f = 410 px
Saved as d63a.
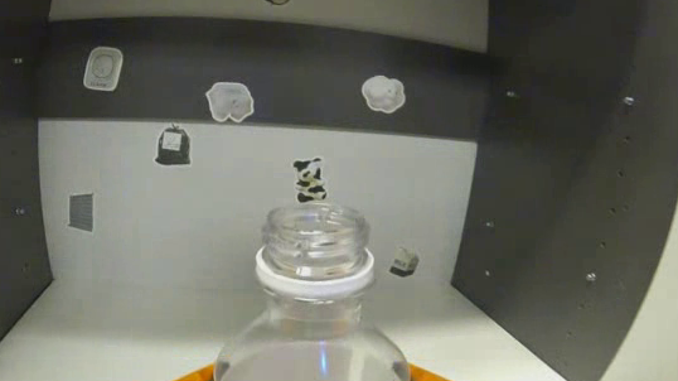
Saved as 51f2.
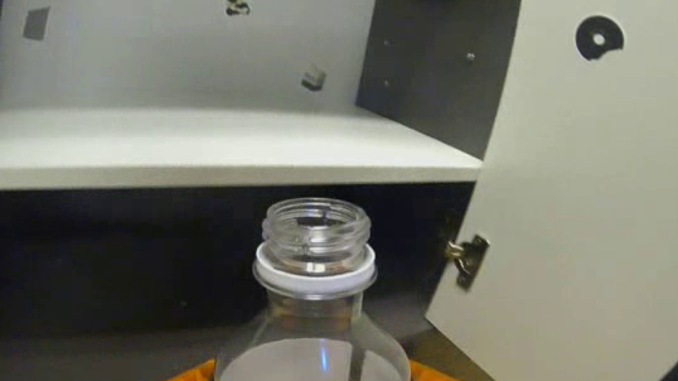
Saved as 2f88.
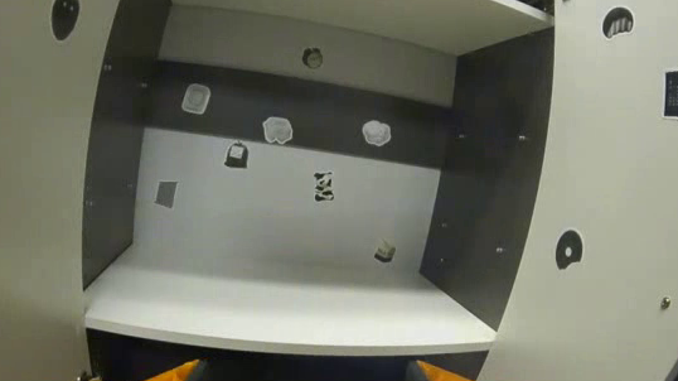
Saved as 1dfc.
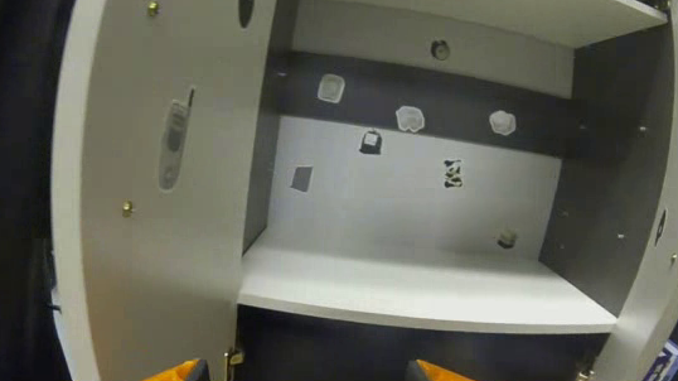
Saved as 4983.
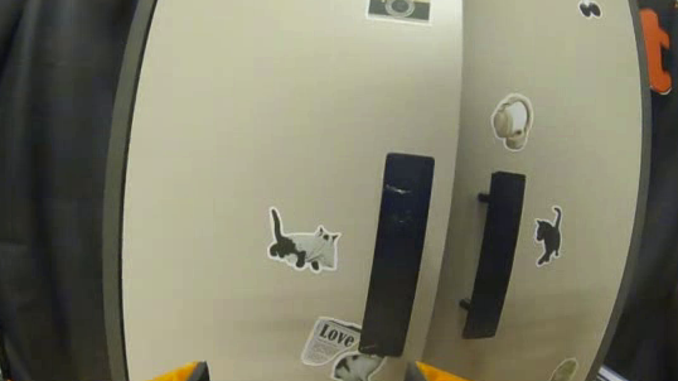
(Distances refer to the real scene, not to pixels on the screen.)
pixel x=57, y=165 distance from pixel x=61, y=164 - 8 millimeters
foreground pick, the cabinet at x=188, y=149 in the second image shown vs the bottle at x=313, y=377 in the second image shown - The bottle
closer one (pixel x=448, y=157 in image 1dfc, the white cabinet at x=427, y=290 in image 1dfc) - The white cabinet at x=427, y=290 in image 1dfc
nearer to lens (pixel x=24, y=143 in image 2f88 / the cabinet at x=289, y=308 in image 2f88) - Pixel x=24, y=143 in image 2f88
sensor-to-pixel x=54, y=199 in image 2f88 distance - 248 millimeters
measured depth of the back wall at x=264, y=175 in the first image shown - 413 millimeters
